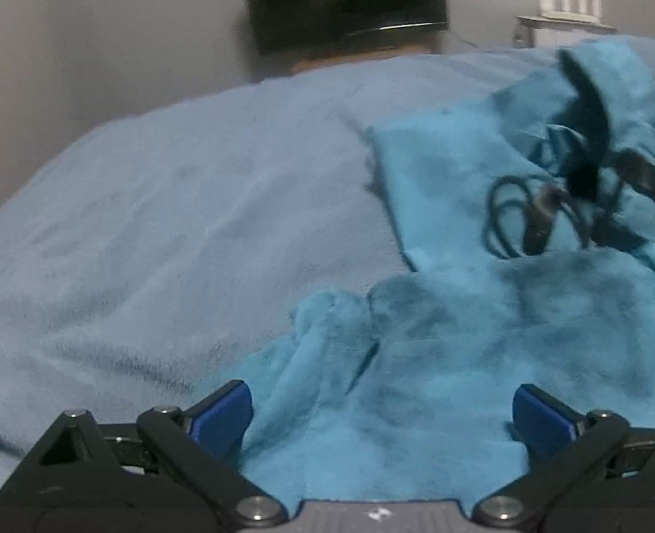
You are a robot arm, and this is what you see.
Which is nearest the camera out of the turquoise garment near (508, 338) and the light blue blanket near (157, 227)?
turquoise garment

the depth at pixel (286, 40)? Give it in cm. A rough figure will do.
153

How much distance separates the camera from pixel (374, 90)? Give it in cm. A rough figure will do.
61

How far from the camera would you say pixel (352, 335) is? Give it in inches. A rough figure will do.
8

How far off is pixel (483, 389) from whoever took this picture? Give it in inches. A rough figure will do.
7

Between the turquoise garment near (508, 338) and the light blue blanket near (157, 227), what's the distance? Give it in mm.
328

